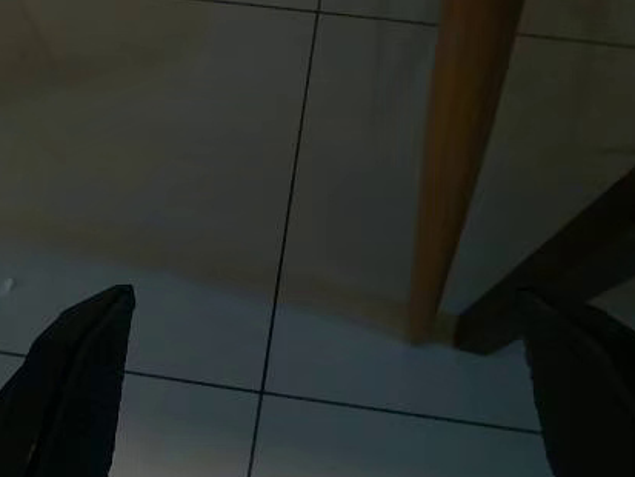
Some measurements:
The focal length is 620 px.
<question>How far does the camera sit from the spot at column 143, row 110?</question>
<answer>The distance from the camera to the spot at column 143, row 110 is 855 millimeters.</answer>
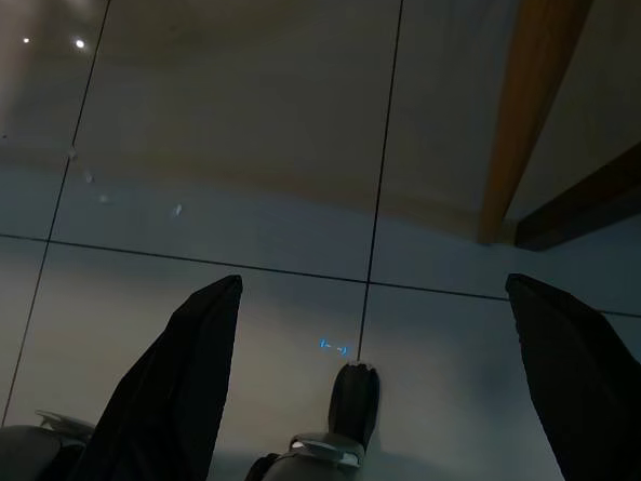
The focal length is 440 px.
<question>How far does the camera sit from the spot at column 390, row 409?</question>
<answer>The distance from the camera to the spot at column 390, row 409 is 639 millimeters.</answer>
